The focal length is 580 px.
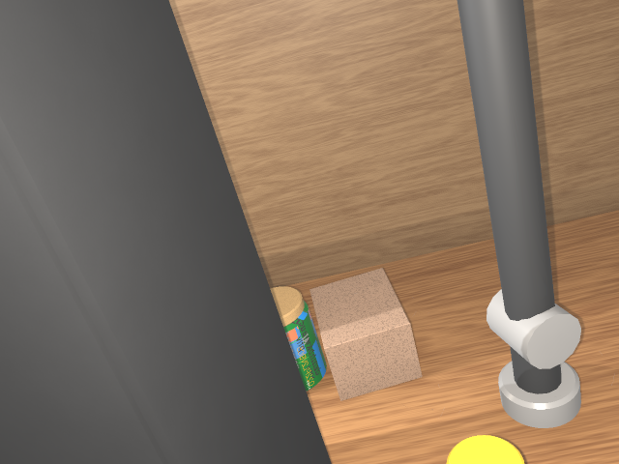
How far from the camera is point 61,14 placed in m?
0.250

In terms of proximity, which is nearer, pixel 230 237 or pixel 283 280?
pixel 230 237

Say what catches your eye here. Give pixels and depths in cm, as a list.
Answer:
- box [365,334]: 67.4 cm

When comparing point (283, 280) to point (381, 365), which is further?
point (283, 280)

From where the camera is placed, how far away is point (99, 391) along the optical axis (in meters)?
0.274

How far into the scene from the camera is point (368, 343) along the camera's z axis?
67.7cm

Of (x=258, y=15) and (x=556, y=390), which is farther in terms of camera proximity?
(x=258, y=15)

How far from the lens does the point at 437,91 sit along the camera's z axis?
863 millimetres

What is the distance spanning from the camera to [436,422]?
0.643 m

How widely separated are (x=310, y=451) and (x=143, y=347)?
249mm

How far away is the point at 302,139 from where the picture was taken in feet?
2.941

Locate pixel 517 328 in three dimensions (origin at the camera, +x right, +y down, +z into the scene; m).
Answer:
(0.201, 0.093, 0.559)

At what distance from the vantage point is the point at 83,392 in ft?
0.907

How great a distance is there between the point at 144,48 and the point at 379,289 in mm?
502

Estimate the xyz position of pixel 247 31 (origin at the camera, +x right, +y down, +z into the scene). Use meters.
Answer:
(-0.089, -0.285, 0.822)

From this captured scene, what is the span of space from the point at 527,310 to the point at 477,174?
16.38 inches

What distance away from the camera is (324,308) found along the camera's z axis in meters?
0.741

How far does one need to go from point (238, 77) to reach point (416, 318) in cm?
43.3
